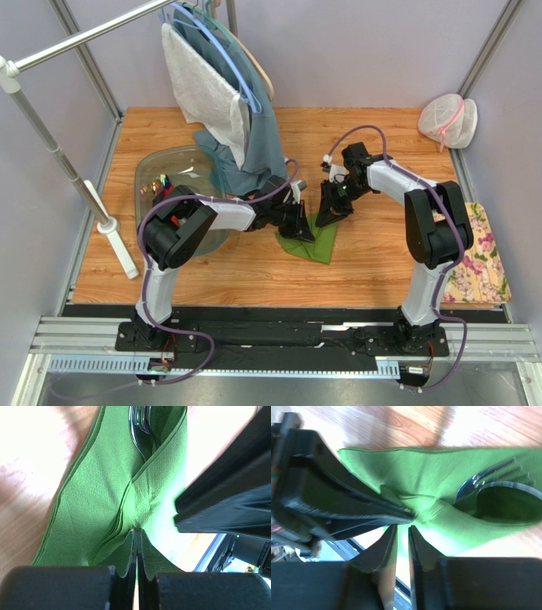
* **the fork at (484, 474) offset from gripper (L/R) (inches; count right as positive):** 2
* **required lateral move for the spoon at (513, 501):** right
